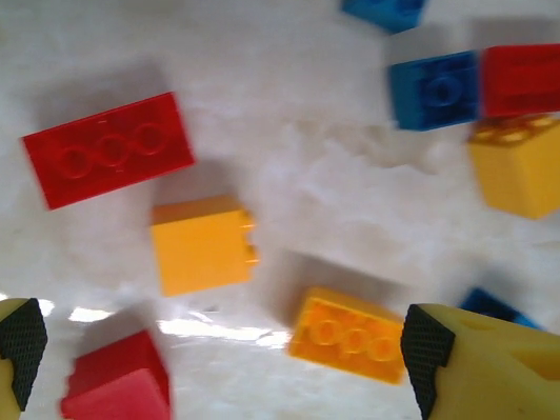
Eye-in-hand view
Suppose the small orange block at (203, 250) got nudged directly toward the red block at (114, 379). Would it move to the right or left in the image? left
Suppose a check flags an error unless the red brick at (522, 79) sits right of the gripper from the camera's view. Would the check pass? yes
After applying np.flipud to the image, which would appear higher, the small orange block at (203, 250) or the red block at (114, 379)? the red block
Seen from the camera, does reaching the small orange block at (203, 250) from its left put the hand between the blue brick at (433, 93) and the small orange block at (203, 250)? no
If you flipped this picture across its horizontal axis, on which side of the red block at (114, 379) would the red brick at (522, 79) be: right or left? right
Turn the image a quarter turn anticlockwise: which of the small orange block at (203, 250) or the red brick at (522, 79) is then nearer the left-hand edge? the red brick
